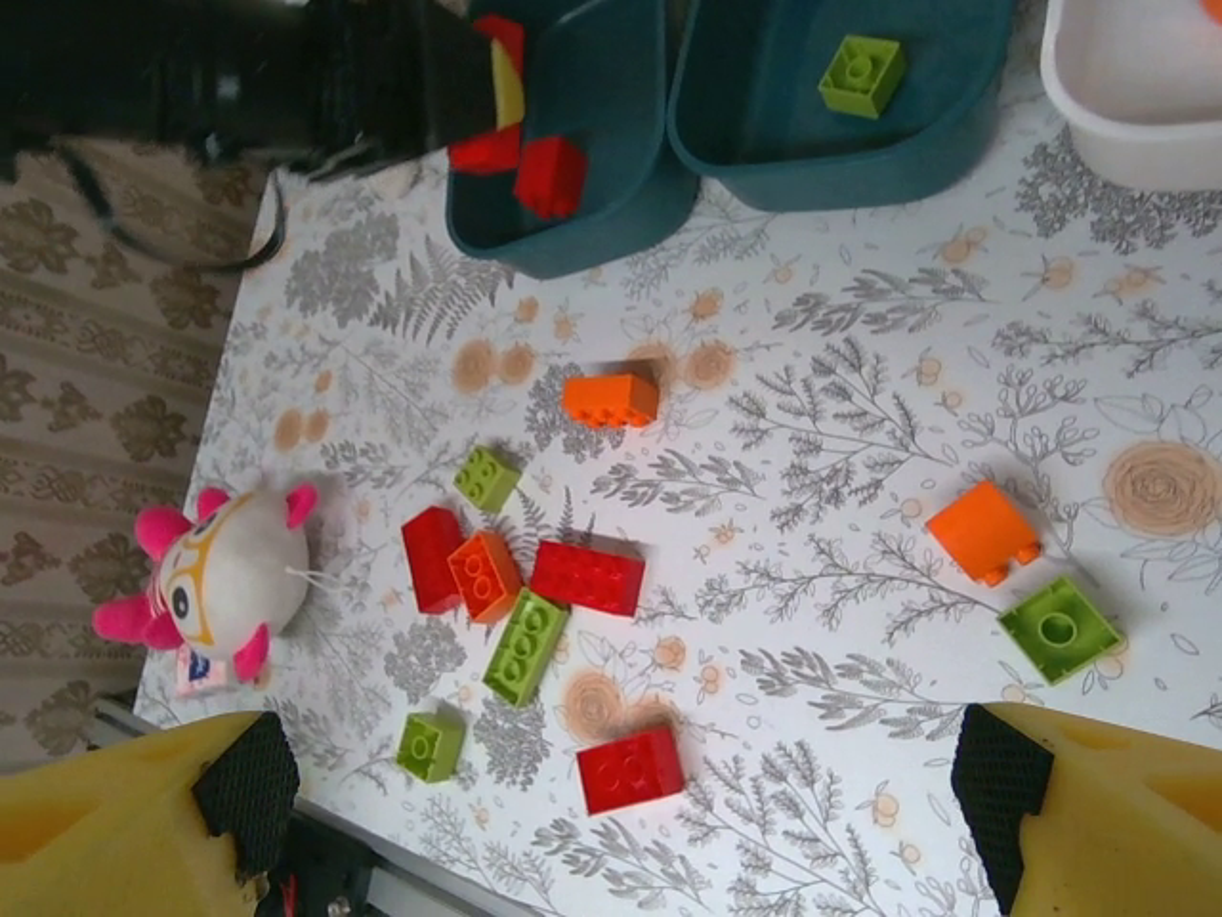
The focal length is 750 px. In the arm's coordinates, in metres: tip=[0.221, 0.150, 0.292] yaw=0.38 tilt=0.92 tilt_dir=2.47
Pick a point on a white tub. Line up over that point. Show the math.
White tub: at (1131, 67)
Going straight down, the gripper lands at: (981, 709)
Error right in the image ≈ 0.109 m
Error up in the image ≈ 0.275 m
Image right, in the arm's axes = (cos(yaw), sin(yaw)) = (cos(0.38), sin(0.38)) = (0.929, 0.371)
Image up, in the arm's axes = (-sin(yaw), cos(yaw)) = (-0.371, 0.929)
Move = error right · image right + error up · image up = 0.109 · (0.929, 0.371) + 0.275 · (-0.371, 0.929) = (-0.001, 0.296) m
New position = tip + move = (0.221, 0.150) + (-0.001, 0.296) = (0.220, 0.446) m
Distance to move = √((-0.001)² + 0.296²) = 0.296 m
Lined up to begin with (within 0.02 m)? 0.296 ≥ 0.02, so no
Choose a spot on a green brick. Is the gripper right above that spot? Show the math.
Green brick: at (1058, 629)
Going straight down, the gripper lands at: (981, 709)
Error right in the image ≈ 0.035 m
Error up in the image ≈ 0.030 m
Image right, in the arm's axes = (cos(yaw), sin(yaw)) = (cos(0.38), sin(0.38)) = (0.929, 0.371)
Image up, in the arm's axes = (-sin(yaw), cos(yaw)) = (-0.371, 0.929)
Move = error right · image right + error up · image up = 0.035 · (0.929, 0.371) + 0.030 · (-0.371, 0.929) = (0.021, 0.041) m
New position = tip + move = (0.221, 0.150) + (0.021, 0.041) = (0.242, 0.191) m
Distance to move = √(0.021² + 0.041²) = 0.046 m
Lined up (within 0.02 m)? 0.046 ≥ 0.02, so no
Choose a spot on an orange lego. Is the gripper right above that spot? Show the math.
Orange lego: at (982, 530)
Going straight down, the gripper lands at: (981, 709)
Error right in the image ≈ 0.016 m
Error up in the image ≈ 0.071 m
Image right, in the arm's axes = (cos(yaw), sin(yaw)) = (cos(0.38), sin(0.38)) = (0.929, 0.371)
Image up, in the arm's axes = (-sin(yaw), cos(yaw)) = (-0.371, 0.929)
Move = error right · image right + error up · image up = 0.016 · (0.929, 0.371) + 0.071 · (-0.371, 0.929) = (-0.011, 0.072) m
New position = tip + move = (0.221, 0.150) + (-0.011, 0.072) = (0.210, 0.222) m
Distance to move = √((-0.011)² + 0.072²) = 0.073 m
Lined up (within 0.02 m)? 0.073 ≥ 0.02, so no
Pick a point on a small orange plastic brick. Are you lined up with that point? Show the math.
Small orange plastic brick: at (485, 572)
Going straight down, the gripper lands at: (981, 709)
Error right in the image ≈ -0.264 m
Error up in the image ≈ 0.086 m
Image right, in the arm's axes = (cos(yaw), sin(yaw)) = (cos(0.38), sin(0.38)) = (0.929, 0.371)
Image up, in the arm's axes = (-sin(yaw), cos(yaw)) = (-0.371, 0.929)
Move = error right · image right + error up · image up = -0.264 · (0.929, 0.371) + 0.086 · (-0.371, 0.929) = (-0.277, -0.018) m
New position = tip + move = (0.221, 0.150) + (-0.277, -0.018) = (-0.056, 0.132) m
Distance to move = √((-0.277)² + (-0.018)²) = 0.278 m
Lined up (within 0.02 m)? 0.278 ≥ 0.02, so no
